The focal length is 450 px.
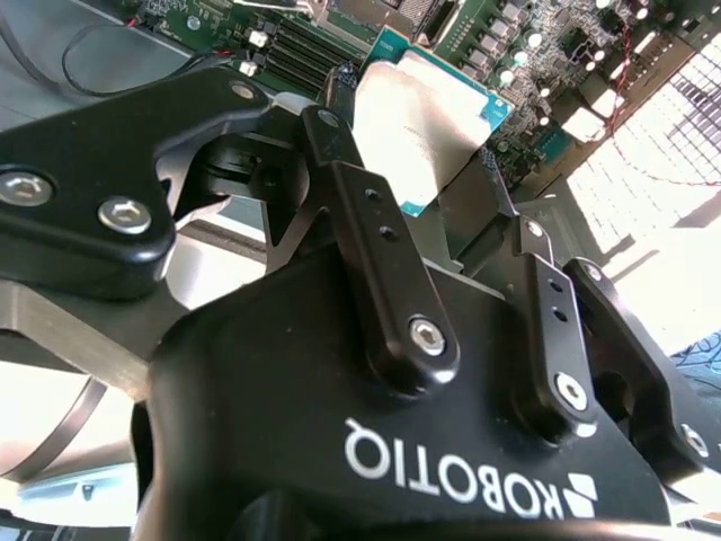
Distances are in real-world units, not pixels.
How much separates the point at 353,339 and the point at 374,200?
2.9cm

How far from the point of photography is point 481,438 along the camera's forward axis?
6.2 centimetres

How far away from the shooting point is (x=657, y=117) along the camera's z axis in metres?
0.26

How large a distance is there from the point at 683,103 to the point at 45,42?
1.142 feet

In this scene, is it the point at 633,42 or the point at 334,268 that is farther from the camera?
the point at 633,42

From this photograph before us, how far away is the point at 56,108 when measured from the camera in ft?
0.68

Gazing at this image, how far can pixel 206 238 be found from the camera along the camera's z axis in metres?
0.21

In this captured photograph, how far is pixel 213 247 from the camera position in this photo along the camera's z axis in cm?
21.3

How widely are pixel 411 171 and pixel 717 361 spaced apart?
2.35m

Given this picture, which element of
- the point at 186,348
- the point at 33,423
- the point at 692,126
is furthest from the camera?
the point at 33,423

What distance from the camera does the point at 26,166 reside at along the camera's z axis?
61 millimetres

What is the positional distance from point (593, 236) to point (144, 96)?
0.27 meters

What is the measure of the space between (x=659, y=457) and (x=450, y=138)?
9.8 cm

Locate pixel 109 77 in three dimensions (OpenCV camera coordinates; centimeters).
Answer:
(-13.5, -10.4, 24.0)

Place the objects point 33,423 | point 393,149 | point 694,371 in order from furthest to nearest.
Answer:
point 694,371
point 33,423
point 393,149

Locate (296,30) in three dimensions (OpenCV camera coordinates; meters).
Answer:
(-0.039, -0.149, 0.278)

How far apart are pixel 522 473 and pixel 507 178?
1.065ft

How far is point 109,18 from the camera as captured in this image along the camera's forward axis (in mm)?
271

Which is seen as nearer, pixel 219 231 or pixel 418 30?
pixel 219 231

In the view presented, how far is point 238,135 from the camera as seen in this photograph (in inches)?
3.68

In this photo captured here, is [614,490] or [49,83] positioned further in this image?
[49,83]

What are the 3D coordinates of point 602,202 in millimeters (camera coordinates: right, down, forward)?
(151, -42, 276)

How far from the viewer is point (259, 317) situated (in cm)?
6.0
